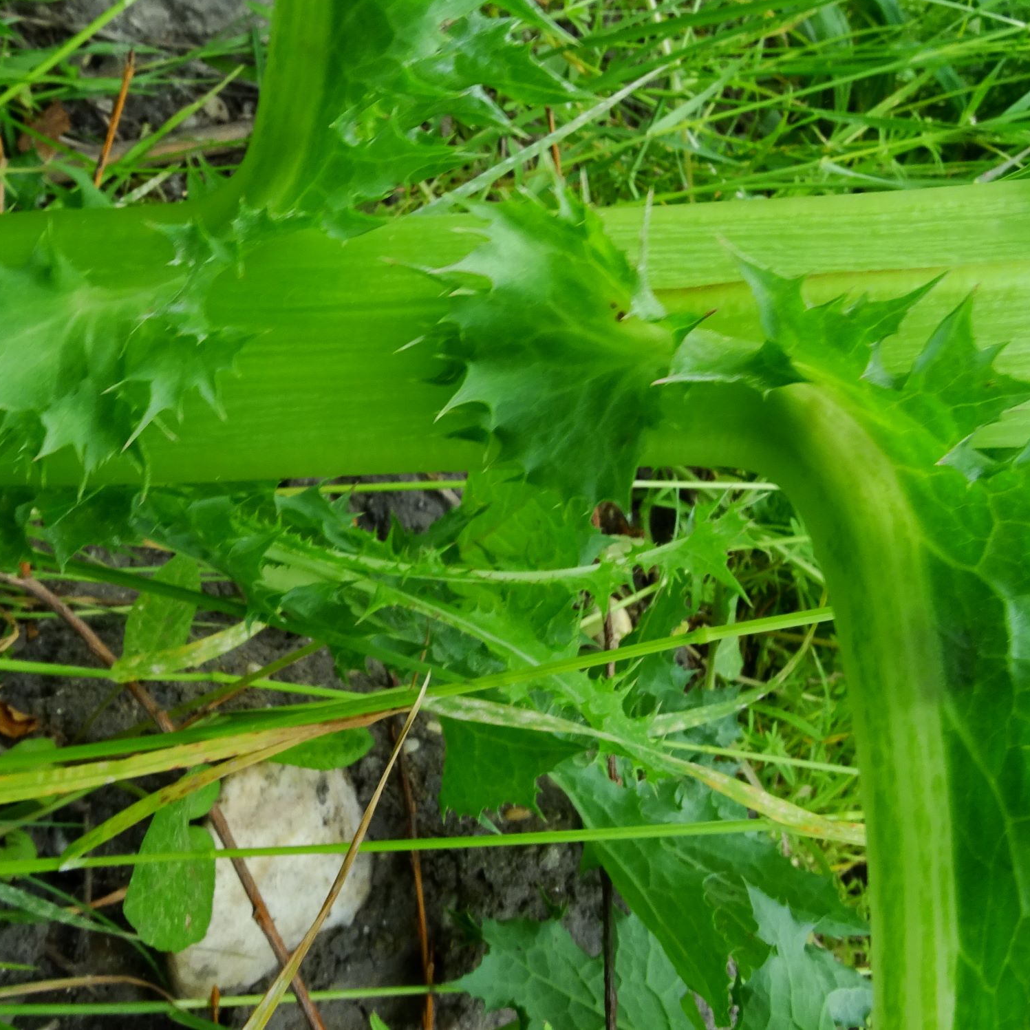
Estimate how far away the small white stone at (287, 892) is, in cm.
21.0
